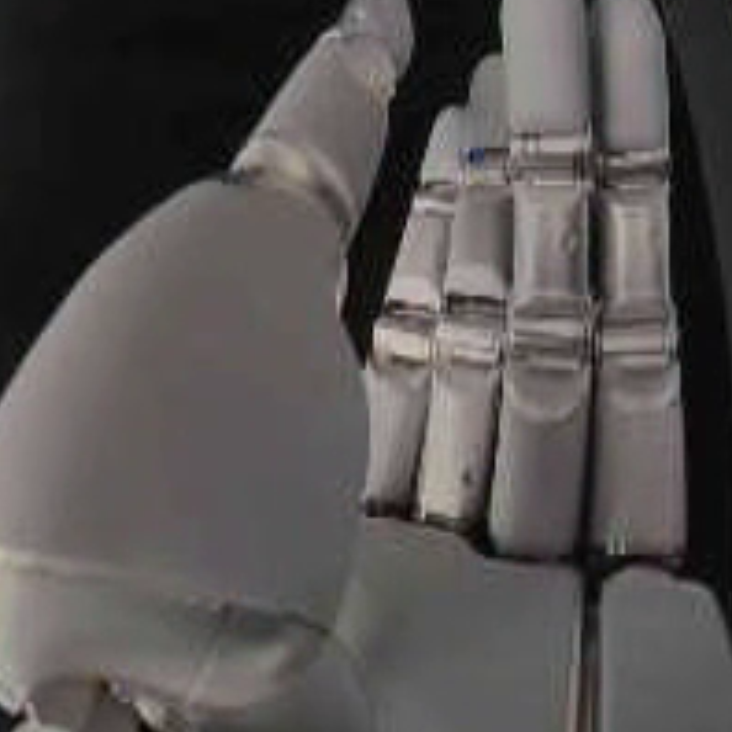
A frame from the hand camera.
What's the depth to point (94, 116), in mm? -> About 711 mm.
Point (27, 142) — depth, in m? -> About 0.745 m.
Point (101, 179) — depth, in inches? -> About 27.3 in.
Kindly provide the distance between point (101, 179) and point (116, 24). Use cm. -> About 25.1 cm.
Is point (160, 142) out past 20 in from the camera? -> Yes.
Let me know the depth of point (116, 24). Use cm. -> About 72.3 cm.
